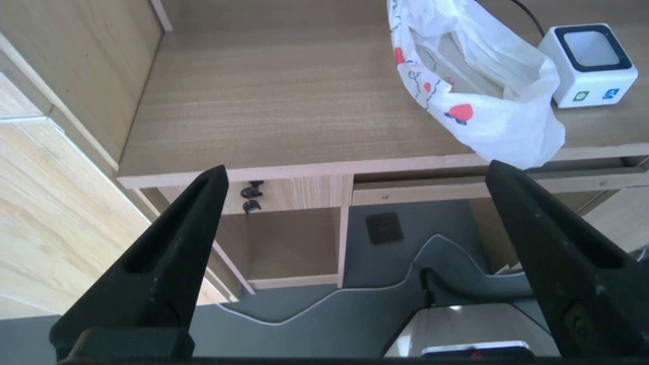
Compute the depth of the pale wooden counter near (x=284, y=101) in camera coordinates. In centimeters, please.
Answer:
51.1 centimeters
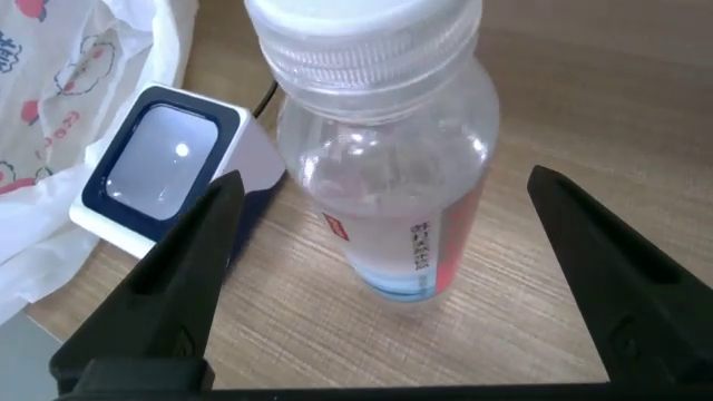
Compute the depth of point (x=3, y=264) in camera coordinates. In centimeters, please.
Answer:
24.8 centimeters
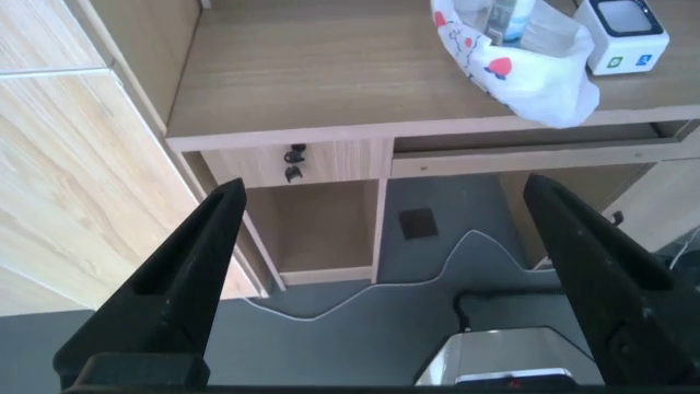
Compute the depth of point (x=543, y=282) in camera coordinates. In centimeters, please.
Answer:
111.3 centimeters
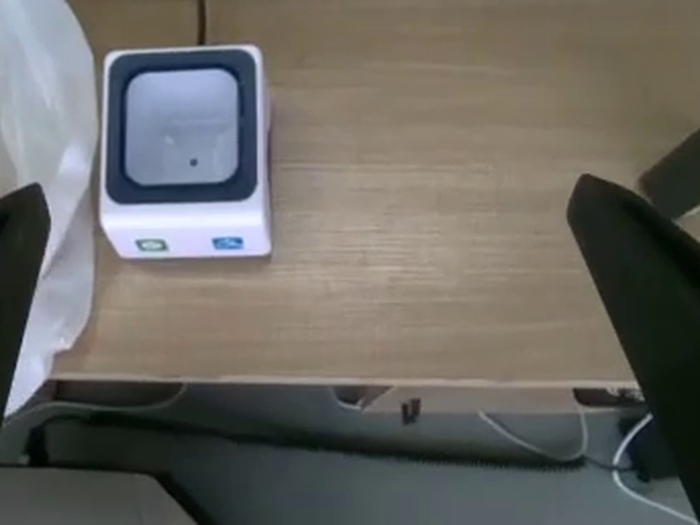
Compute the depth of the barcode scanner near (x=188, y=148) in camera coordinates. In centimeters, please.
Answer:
36.4 centimeters
